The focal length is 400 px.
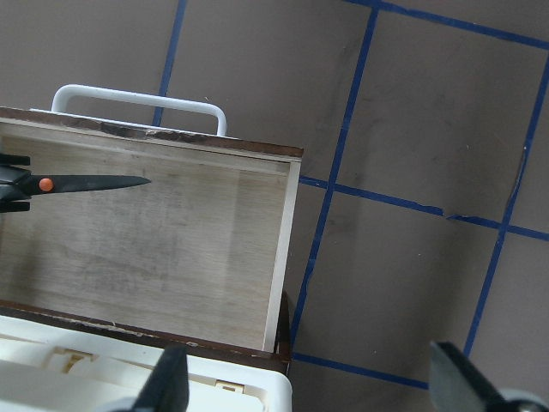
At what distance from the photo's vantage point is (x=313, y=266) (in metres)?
0.532

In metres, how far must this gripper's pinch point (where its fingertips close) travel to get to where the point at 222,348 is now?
0.189

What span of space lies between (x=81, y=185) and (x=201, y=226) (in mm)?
118

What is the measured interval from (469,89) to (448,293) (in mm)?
267

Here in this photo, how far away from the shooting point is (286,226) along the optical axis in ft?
1.234

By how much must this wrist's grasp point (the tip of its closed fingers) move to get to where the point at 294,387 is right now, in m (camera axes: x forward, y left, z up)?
(0.388, -0.014, -0.190)

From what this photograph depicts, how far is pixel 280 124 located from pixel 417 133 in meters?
0.177

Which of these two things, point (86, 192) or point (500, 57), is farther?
point (500, 57)

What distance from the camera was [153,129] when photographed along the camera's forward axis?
13.88 inches

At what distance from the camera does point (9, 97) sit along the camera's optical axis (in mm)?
521

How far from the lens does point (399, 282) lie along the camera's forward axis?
0.532 m

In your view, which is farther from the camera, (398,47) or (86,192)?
(398,47)

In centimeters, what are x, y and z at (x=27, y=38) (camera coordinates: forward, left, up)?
(51.3, 32.1, 21.9)

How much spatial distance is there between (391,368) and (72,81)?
57.2 cm

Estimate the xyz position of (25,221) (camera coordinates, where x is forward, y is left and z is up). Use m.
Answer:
(0.408, 0.257, -0.014)

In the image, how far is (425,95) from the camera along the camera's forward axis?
1.672 ft

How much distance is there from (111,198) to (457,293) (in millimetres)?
447

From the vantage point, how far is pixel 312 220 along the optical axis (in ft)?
1.728

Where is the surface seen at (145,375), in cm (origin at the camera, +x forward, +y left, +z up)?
(29.1, 9.5, -12.3)

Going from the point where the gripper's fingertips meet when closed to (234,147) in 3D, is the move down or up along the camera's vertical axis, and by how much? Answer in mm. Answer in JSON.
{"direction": "up", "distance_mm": 110}

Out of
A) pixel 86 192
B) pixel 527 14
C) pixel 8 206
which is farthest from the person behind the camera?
pixel 527 14

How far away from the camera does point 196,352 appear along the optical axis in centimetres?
32.7

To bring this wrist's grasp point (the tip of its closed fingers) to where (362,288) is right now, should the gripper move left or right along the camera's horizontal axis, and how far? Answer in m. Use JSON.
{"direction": "right", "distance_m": 0.104}

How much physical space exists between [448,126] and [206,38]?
33.0 cm

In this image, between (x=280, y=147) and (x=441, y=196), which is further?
(x=441, y=196)

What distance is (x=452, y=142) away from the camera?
0.514 metres

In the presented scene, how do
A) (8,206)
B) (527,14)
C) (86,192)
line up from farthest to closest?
(527,14) → (86,192) → (8,206)
